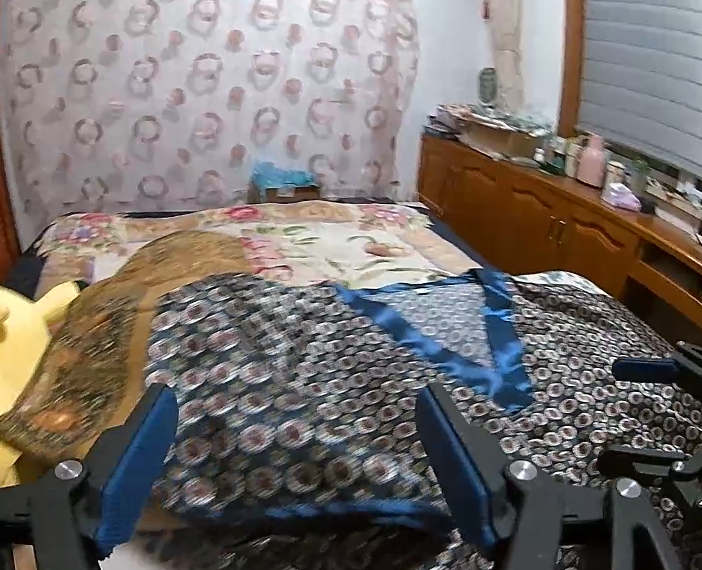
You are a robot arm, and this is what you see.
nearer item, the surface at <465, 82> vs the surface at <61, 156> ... The surface at <61, 156>
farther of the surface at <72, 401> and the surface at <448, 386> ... The surface at <448, 386>
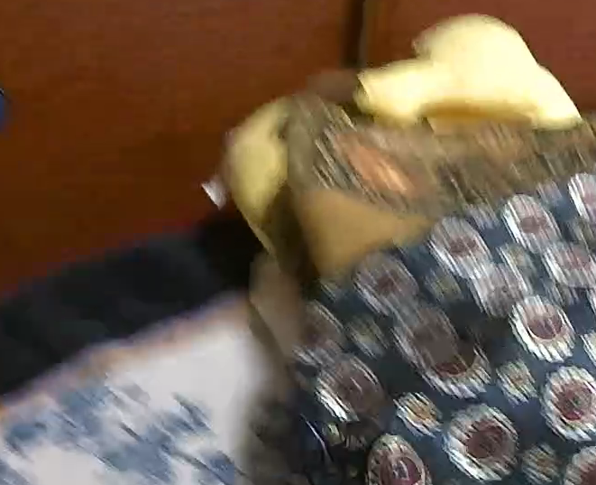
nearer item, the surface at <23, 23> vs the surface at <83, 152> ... The surface at <23, 23>
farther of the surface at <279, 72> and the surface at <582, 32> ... The surface at <582, 32>
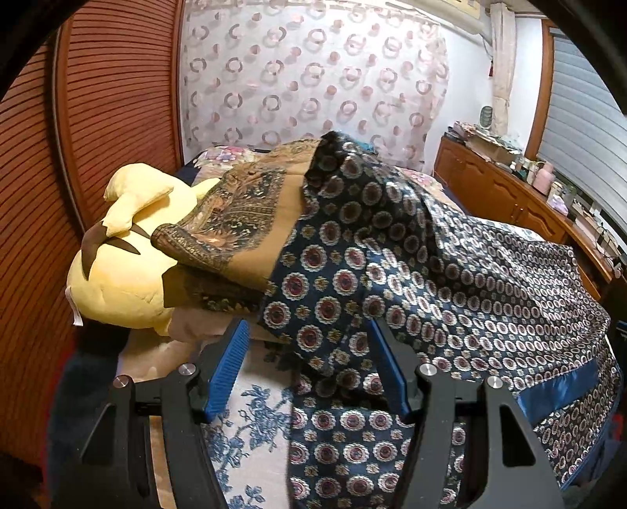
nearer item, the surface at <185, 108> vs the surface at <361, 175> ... The surface at <361, 175>
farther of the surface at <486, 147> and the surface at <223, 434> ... The surface at <486, 147>
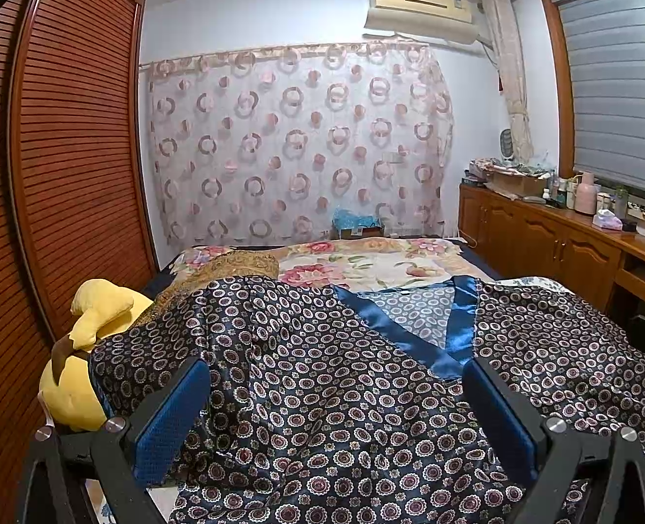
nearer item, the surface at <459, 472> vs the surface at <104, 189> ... The surface at <459, 472>
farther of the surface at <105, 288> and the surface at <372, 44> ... The surface at <372, 44>
